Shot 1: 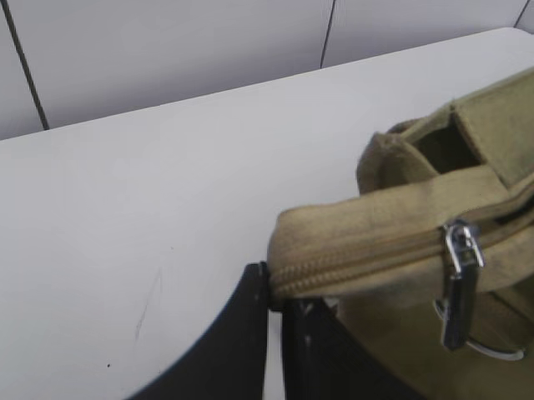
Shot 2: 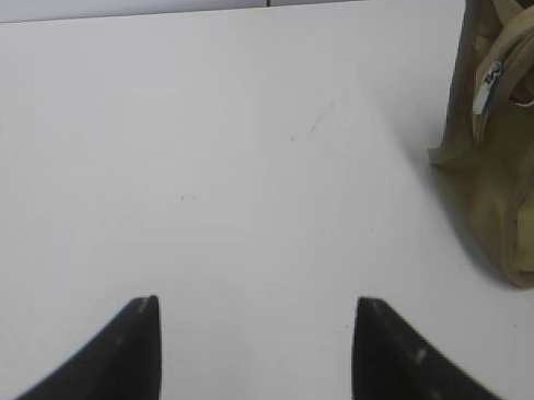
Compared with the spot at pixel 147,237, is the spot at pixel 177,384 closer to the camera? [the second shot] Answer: yep
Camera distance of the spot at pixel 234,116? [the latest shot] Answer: 0.536 m
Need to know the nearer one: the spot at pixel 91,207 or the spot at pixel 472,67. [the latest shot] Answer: the spot at pixel 472,67
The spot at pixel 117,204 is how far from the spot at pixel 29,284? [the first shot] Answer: 0.087 m
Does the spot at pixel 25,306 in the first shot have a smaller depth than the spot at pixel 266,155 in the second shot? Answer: yep
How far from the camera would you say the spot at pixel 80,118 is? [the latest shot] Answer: 0.534 m
